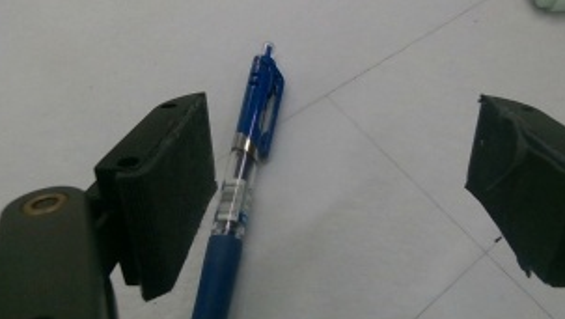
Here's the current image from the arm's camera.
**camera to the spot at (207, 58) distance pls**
197 mm

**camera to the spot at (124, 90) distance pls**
188 mm

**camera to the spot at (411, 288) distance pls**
136 mm

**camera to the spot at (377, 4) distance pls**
212 mm

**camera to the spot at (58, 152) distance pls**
172 mm

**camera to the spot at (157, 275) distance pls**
86 mm

